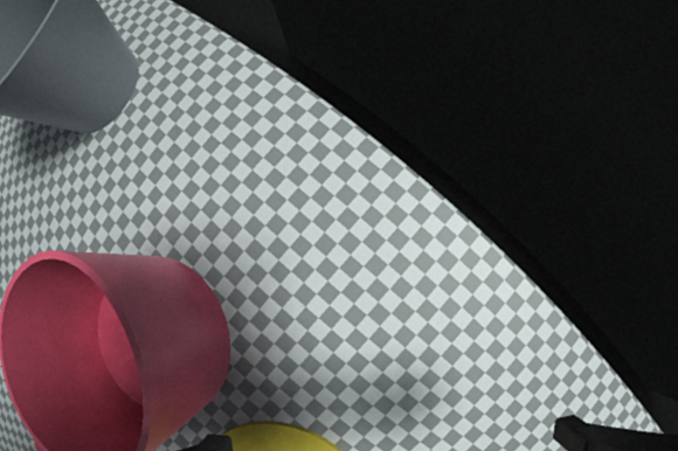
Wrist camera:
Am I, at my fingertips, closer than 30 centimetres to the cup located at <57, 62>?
Yes
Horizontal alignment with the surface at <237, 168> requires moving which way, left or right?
Hmm, left.
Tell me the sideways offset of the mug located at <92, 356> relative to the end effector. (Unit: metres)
I'd say 0.166 metres left.
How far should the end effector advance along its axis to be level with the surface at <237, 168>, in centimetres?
Roughly 7.6 centimetres.
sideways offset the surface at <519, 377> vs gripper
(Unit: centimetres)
Best guess: 7.4 centimetres right.
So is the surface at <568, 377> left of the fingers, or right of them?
Looks like right.
